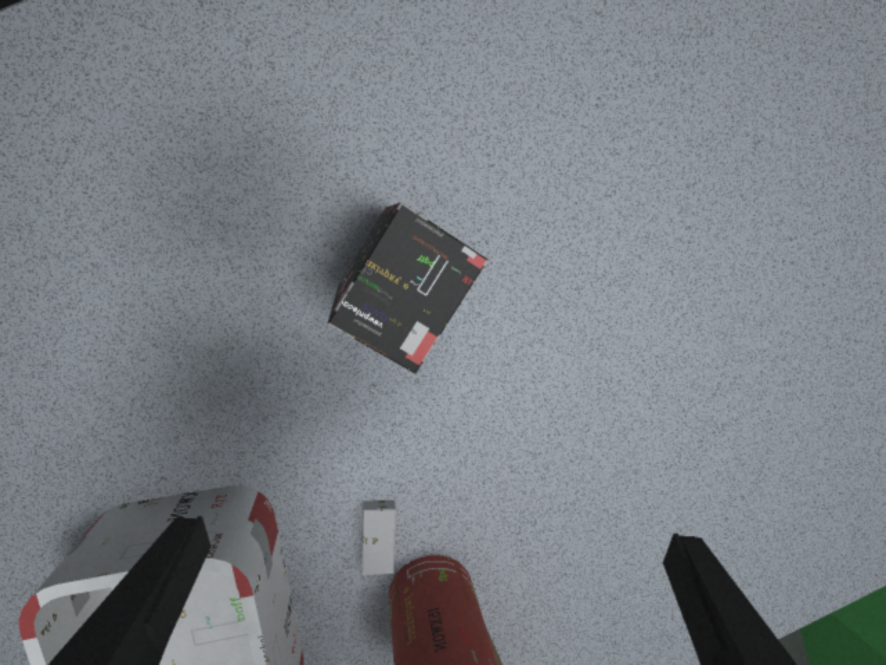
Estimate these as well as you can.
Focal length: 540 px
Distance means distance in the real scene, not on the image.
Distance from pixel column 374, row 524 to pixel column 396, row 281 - 22.9 centimetres
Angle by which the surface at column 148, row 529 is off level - 90 deg
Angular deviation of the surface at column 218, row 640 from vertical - 90 deg
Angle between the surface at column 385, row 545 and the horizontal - 0 deg
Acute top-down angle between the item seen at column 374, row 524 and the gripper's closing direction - 89 deg
